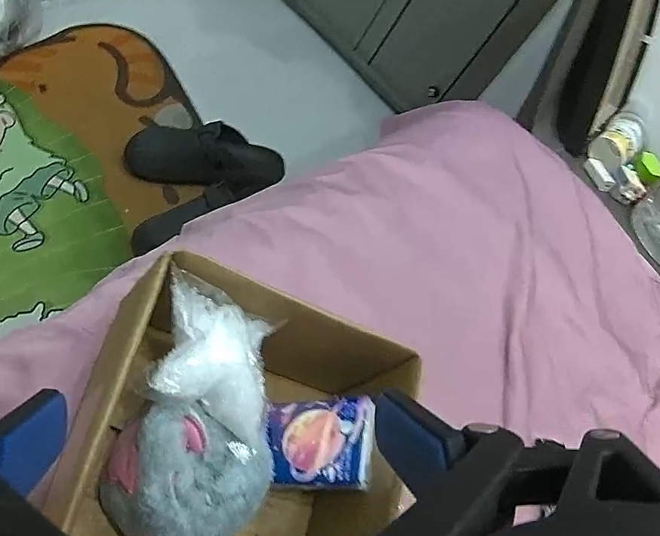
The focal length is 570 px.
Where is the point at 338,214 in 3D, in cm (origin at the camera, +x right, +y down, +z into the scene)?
(0.7, -4.3, 45.9)

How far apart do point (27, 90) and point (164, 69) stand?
0.985ft

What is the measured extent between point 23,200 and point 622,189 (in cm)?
94.9

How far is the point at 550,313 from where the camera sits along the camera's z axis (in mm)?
514

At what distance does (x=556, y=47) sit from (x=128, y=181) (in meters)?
0.717

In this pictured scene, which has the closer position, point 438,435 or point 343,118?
point 438,435

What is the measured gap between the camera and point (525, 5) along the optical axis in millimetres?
1054

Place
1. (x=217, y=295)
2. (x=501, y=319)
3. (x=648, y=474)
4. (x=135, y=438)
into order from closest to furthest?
1. (x=648, y=474)
2. (x=135, y=438)
3. (x=217, y=295)
4. (x=501, y=319)

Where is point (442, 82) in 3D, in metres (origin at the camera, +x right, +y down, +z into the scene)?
(0.281, -0.435, 1.276)

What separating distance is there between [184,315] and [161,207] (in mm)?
704

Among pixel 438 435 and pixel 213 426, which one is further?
pixel 213 426

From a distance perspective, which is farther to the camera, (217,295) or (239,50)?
(239,50)

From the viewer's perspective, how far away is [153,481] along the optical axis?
0.238m

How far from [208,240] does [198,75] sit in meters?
0.851

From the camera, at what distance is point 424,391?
41.6cm

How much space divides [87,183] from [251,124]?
388 millimetres

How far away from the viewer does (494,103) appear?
47.69 inches

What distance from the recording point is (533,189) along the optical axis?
23.43 inches

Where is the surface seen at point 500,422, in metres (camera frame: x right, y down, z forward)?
(0.141, 0.122, 0.429)

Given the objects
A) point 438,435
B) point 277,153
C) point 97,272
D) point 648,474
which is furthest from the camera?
point 277,153

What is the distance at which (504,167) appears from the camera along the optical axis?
586 millimetres

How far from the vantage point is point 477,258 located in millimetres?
505

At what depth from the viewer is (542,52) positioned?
3.548 feet
